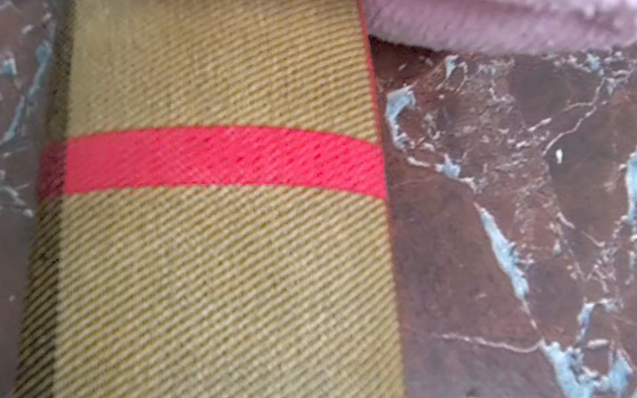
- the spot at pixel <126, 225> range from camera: 8 cm.
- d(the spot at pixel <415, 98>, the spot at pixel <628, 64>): 6 cm.
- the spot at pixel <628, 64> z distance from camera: 17 cm.
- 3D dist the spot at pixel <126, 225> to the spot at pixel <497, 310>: 9 cm.
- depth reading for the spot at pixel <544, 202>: 15 cm.
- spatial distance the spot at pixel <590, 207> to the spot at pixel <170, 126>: 11 cm.
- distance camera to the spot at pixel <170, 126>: 8 cm.
